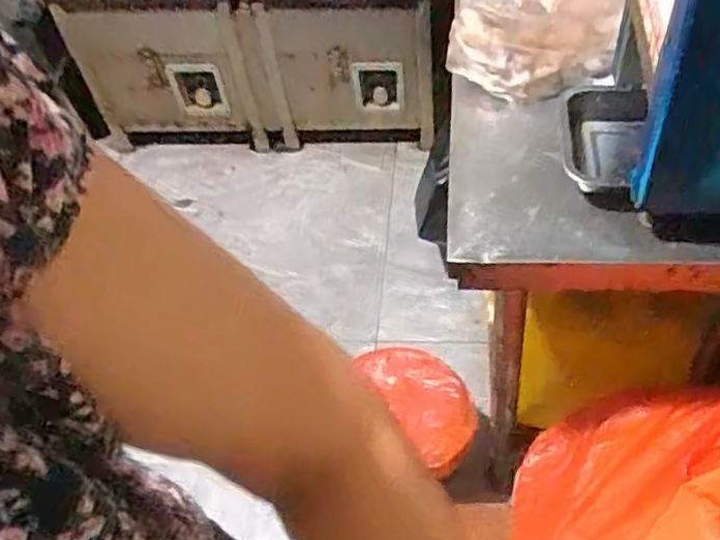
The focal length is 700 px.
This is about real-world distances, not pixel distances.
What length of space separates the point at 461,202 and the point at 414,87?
4.530 feet

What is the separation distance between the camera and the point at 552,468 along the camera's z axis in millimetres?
1011

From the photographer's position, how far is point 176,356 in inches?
12.29

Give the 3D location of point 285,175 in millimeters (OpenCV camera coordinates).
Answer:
(-218, -285, 2297)

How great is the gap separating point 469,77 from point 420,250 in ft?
3.249

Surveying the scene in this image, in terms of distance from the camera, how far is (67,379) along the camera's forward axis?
225 mm

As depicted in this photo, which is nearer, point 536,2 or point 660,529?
point 660,529

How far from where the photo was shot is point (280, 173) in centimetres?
230.4

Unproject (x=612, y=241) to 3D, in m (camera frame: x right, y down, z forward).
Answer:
(0.304, -0.035, 0.812)

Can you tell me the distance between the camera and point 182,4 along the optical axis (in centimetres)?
229.8

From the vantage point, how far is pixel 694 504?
833mm

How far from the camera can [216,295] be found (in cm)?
30.1

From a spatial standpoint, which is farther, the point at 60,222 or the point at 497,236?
the point at 497,236

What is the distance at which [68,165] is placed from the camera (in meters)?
0.231

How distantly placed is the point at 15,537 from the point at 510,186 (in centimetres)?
78.8

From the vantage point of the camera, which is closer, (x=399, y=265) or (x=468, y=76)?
(x=468, y=76)

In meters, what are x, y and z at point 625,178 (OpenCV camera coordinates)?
(0.326, -0.113, 0.837)

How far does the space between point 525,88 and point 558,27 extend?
121 millimetres

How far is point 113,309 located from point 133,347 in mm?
19

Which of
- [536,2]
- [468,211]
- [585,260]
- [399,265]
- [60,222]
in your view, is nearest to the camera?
[60,222]

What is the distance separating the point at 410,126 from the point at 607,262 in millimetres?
1563

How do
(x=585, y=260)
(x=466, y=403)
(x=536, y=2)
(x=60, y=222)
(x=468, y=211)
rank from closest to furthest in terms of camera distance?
(x=60, y=222) → (x=585, y=260) → (x=468, y=211) → (x=536, y=2) → (x=466, y=403)

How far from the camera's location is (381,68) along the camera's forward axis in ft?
7.213
